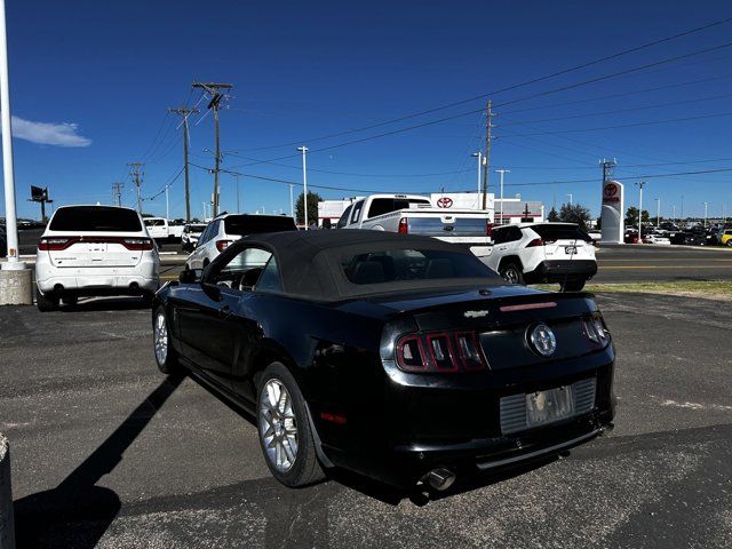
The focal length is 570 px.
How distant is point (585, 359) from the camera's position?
3.14m

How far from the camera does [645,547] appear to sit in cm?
268

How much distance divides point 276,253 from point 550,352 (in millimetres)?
1971

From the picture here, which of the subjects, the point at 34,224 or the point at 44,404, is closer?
the point at 44,404

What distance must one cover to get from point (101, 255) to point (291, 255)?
649cm

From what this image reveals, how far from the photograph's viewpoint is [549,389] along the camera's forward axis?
115 inches

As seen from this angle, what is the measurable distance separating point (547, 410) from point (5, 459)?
7.91 ft

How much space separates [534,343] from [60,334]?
22.8ft

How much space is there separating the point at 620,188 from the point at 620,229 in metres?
4.30

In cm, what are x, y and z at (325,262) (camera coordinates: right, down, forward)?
(-26, -8, 364)

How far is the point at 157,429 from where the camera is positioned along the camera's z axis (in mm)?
4219

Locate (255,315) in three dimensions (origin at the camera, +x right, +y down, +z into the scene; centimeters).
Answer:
(-71, 26, 365)

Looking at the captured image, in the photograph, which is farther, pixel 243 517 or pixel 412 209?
pixel 412 209

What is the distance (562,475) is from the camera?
344 cm

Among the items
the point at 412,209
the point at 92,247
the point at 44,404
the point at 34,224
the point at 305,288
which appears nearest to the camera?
the point at 305,288

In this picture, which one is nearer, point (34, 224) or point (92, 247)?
point (92, 247)

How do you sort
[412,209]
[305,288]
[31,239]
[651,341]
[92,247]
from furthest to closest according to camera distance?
[31,239] → [412,209] → [92,247] → [651,341] → [305,288]

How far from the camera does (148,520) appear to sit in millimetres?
2912

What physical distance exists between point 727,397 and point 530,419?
3298 mm

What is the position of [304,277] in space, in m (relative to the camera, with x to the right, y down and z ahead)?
(-0.39, 0.02, 3.62)

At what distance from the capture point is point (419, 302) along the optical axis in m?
3.02

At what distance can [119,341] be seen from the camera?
727 cm

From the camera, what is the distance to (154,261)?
968 cm
